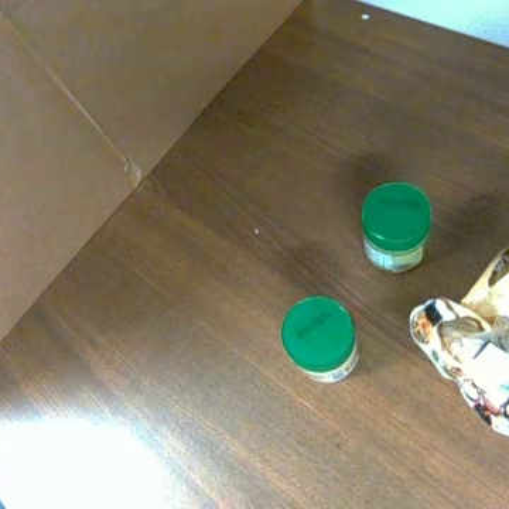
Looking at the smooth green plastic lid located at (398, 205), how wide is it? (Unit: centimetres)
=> 6.4 centimetres
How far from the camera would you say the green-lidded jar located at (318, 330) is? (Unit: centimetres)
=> 41.3 centimetres
